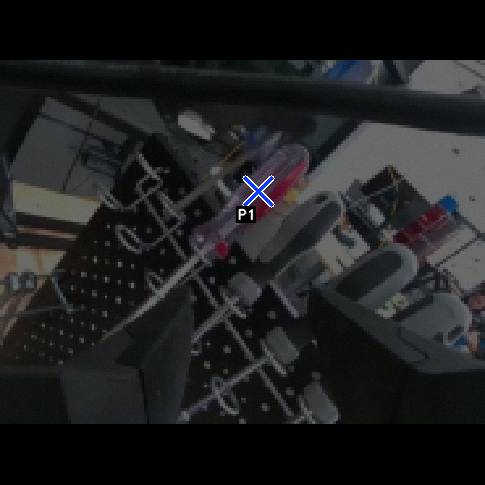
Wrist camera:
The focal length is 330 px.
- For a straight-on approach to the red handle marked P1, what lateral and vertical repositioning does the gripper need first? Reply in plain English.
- To center the red handle marked P1 on the tool axis, the gripper moves 13 millimetres right and 6 millimetres up.
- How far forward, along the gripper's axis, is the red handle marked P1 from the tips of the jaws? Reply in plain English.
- The axial distance from the jaws to the red handle marked P1 is 137 millimetres.
